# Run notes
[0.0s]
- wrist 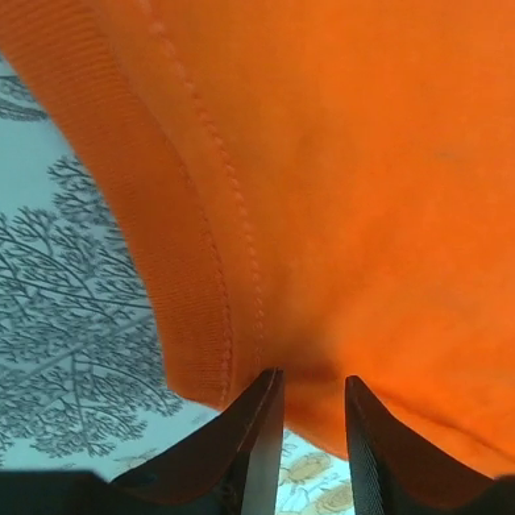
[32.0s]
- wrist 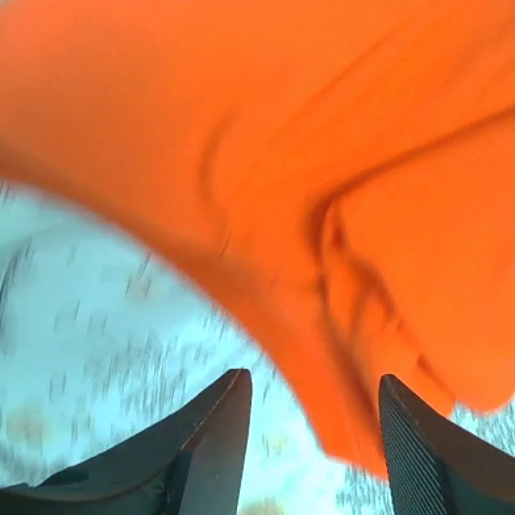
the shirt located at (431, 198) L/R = right
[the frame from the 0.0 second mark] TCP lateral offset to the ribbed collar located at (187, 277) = 3 centimetres left
